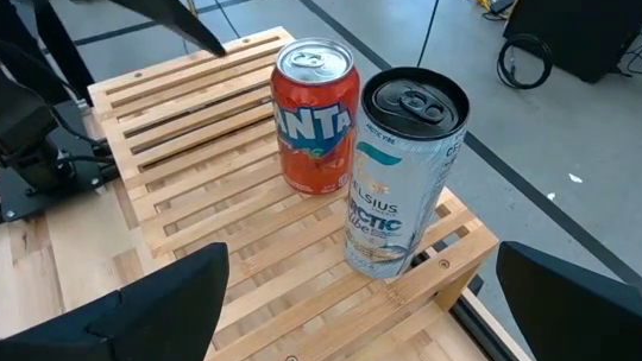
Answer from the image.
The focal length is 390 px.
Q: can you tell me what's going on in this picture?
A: a fanta can and a taller celsius can stand on a slatted wooden rack, with black gripper fingers reaching in from the bottom corners.
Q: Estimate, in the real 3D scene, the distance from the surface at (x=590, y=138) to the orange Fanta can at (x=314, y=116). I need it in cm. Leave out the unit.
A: 201.5
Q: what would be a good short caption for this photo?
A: two drink cans on a slatted wooden stand
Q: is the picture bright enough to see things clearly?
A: yes, it's evenly lit and bright
